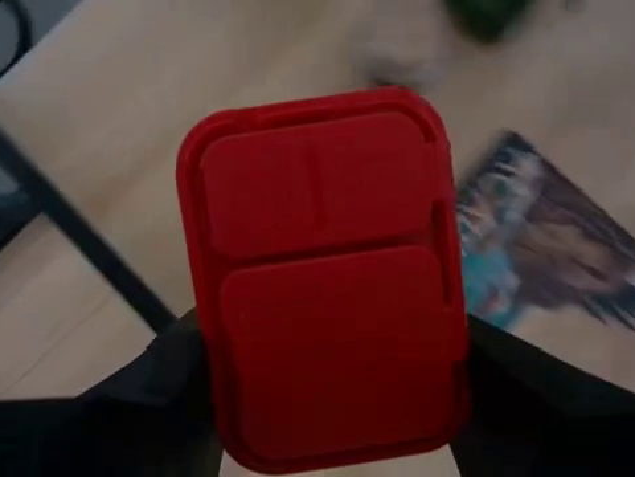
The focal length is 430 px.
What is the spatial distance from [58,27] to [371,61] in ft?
0.586

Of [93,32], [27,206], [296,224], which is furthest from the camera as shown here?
[27,206]

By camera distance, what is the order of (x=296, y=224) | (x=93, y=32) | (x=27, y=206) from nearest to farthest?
(x=296, y=224) → (x=93, y=32) → (x=27, y=206)

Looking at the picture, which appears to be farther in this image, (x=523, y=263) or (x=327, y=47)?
(x=523, y=263)

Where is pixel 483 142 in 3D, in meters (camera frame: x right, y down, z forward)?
(0.147, -0.085, 0.387)

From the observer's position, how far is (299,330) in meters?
0.066

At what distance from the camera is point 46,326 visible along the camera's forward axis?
371mm

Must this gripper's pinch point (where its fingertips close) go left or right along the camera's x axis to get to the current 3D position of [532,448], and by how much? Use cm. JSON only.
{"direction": "right", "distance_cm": 2.7}

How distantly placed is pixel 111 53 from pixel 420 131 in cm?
23.2

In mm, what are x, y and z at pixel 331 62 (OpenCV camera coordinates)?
(7, -97, 238)

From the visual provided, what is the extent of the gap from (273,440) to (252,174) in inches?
1.67

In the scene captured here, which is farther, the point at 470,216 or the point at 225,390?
the point at 470,216

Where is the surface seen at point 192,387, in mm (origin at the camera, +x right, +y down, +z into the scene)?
(-19, 22, 63)

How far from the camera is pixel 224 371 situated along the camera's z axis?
7.6 centimetres

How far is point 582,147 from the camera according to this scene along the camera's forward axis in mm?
388

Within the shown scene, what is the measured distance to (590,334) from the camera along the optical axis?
36.8 centimetres

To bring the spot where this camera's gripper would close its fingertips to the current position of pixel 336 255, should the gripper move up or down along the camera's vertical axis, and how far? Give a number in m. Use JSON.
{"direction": "up", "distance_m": 0.017}

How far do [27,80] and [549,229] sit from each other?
1.311 ft

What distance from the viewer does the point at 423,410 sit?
0.070m

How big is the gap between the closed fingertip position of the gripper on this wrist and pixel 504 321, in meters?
0.299

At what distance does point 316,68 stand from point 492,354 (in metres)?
0.201

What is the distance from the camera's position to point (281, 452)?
6.8 cm

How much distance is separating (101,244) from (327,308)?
204mm

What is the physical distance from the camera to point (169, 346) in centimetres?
7.4

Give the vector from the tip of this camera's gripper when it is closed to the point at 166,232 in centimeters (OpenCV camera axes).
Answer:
(-8.7, -2.3, 12.0)

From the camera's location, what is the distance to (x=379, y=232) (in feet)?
0.218

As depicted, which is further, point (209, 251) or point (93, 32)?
point (93, 32)
